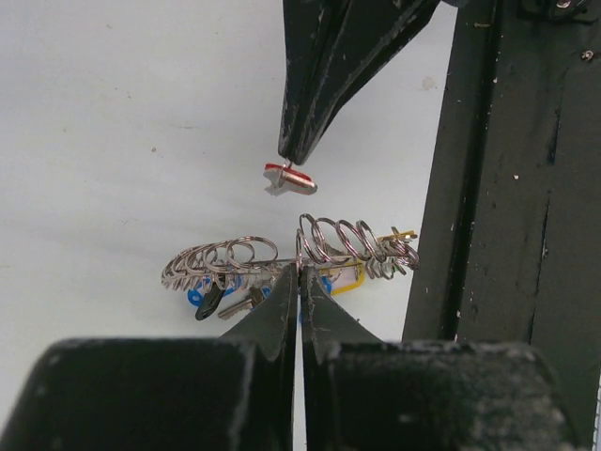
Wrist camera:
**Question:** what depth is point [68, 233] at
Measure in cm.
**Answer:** 32.4

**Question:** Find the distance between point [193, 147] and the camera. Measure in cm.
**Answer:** 33.1

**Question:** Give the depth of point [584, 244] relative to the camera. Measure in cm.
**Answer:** 30.5

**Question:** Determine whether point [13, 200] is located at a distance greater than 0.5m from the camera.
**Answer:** nope

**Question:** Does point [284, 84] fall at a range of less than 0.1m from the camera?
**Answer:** nope

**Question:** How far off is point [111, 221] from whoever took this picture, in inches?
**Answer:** 12.8

